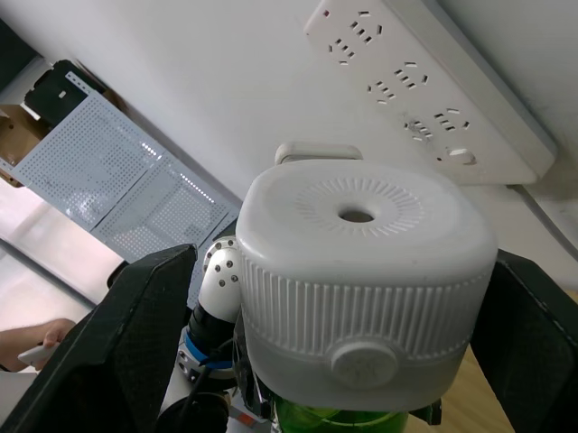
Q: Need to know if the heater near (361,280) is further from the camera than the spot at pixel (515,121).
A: No
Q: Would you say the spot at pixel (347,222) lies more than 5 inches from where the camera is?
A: No
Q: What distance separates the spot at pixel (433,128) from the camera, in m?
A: Approx. 0.24 metres
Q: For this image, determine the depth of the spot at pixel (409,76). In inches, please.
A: Approx. 9 inches
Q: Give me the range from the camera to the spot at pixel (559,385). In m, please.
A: Approx. 0.06 metres
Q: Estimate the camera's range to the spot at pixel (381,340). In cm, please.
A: Approx. 7 centimetres
